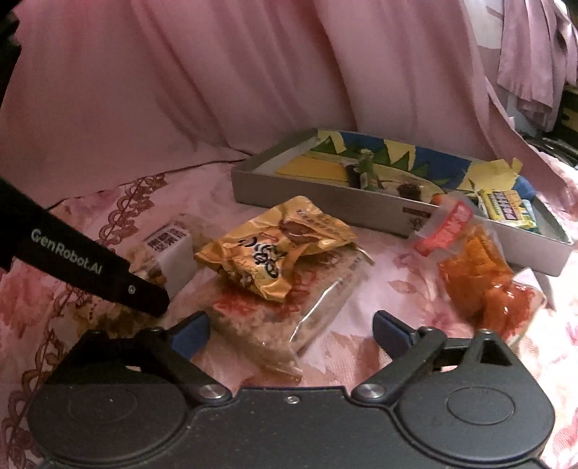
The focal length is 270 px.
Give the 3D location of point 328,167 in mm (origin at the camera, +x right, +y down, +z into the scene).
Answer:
(51, -115, 368)

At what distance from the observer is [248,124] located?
0.41 meters

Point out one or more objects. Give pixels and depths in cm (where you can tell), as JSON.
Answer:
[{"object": "clear rice-cracker bag", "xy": [289, 318]}, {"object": "yellow-green packet", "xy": [505, 207], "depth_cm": 22.2}, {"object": "shallow grey box", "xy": [325, 191], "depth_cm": 23.4}, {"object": "orange snack pouch", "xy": [477, 274], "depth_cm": 15.7}, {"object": "crumpled golden snack bag", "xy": [275, 249], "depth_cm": 16.5}]

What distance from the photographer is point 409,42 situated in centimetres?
31.9

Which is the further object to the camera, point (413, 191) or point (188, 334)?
point (413, 191)

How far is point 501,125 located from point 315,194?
374mm

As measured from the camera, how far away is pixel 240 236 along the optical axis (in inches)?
6.66

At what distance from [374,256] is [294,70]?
35.7 cm

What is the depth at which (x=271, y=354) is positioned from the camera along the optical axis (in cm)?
13.1

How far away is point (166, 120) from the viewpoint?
401 mm

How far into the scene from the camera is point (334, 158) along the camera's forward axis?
40.1 centimetres

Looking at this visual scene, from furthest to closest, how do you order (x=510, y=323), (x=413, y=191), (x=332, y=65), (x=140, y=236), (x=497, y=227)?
(x=332, y=65), (x=413, y=191), (x=140, y=236), (x=497, y=227), (x=510, y=323)

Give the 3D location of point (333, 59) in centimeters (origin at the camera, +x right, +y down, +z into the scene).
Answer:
(6.9, -31.4, 36.2)

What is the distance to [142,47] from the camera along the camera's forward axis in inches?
11.97

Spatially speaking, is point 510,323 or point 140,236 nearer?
point 510,323

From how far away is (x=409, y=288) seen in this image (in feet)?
0.60

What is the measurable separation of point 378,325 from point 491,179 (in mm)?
361

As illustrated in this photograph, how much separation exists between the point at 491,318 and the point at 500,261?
0.04 m
